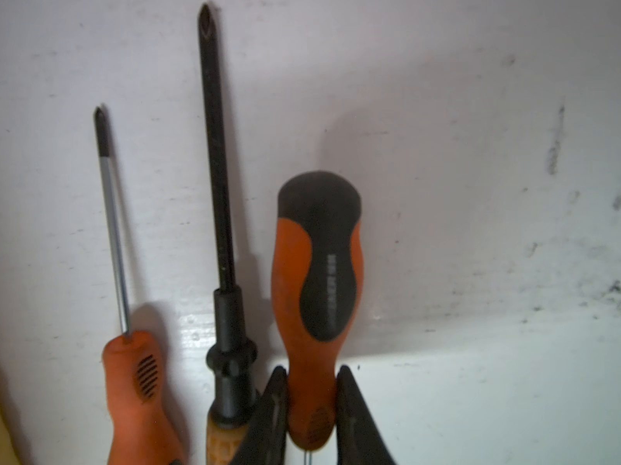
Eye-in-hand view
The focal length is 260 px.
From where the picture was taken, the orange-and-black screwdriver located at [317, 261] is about 6.7 cm away.
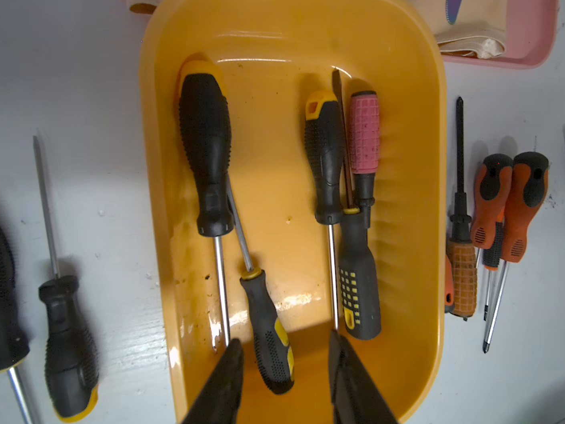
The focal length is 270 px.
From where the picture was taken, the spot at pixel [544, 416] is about 34.8 cm away.
